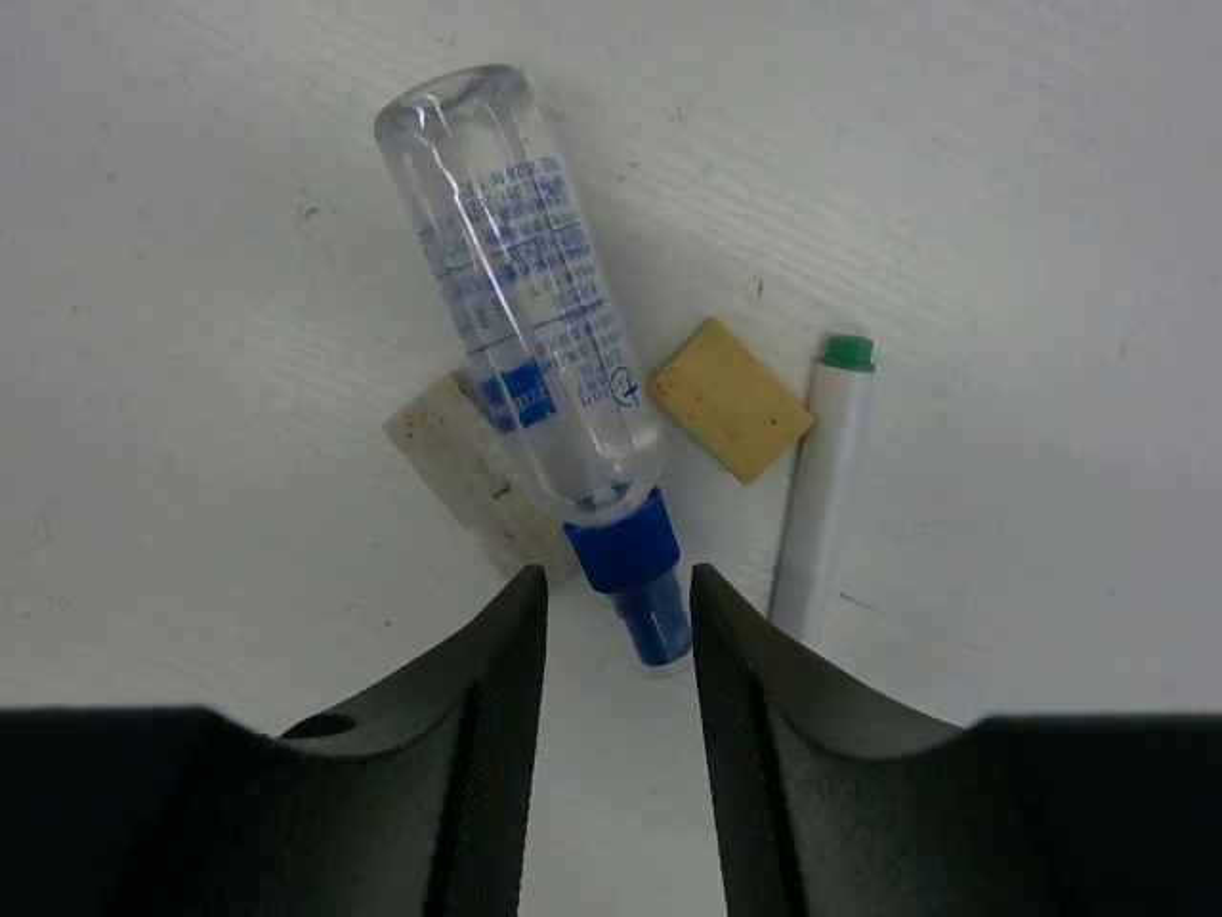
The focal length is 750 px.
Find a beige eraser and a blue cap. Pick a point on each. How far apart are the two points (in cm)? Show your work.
Beige eraser: pixel (715, 386), depth ~ 16.4 cm
Blue cap: pixel (631, 554), depth ~ 16.1 cm
Offset in the image plane ~ 4.1 cm
Depth offset = 16.4 - 16.1 = 0.3 cm
Distance = sqrt(offset in the image plane**2 + depth offset**2) = sqrt(4.1**2 + 0.3**2) = 4.1 cm
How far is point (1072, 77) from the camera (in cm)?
15.9
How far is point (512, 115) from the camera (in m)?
0.137
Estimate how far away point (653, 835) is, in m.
0.210
